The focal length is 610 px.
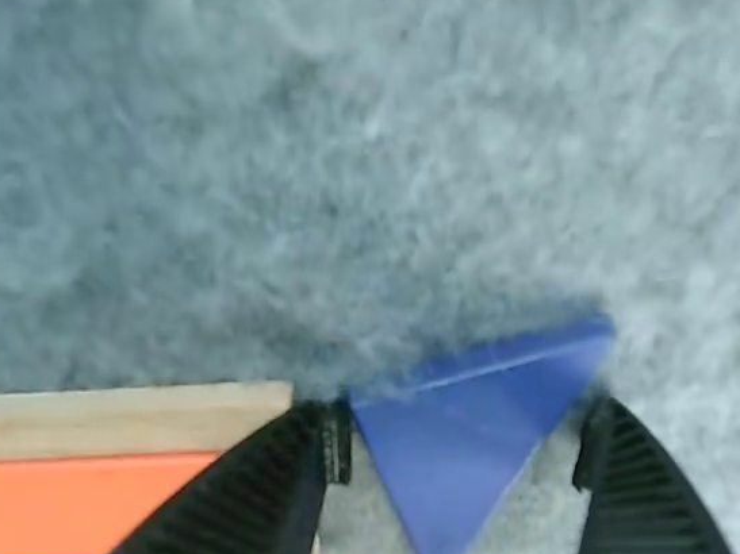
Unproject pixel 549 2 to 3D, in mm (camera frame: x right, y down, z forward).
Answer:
(26, -40, 89)

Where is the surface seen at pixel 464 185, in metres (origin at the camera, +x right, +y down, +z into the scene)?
(0.015, -0.015, 0.100)

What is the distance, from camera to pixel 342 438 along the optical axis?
11.1 cm

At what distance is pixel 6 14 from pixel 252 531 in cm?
8.6

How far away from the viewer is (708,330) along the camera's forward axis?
0.348 ft

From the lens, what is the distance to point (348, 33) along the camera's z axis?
93 mm

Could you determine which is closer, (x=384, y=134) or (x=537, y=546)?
(x=384, y=134)

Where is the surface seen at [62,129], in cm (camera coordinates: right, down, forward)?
(-4.9, -2.4, 10.0)

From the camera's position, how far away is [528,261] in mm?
103

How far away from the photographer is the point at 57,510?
0.382 ft

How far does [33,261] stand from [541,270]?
8.9cm

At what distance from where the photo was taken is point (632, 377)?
110mm

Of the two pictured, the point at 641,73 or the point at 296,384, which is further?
the point at 296,384

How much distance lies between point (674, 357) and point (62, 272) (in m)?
0.110

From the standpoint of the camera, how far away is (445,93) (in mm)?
95

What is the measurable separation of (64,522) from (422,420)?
7.1 cm

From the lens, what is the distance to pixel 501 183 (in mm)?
99

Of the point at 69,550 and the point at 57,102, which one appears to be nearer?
the point at 57,102

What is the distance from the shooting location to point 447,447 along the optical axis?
11.1cm
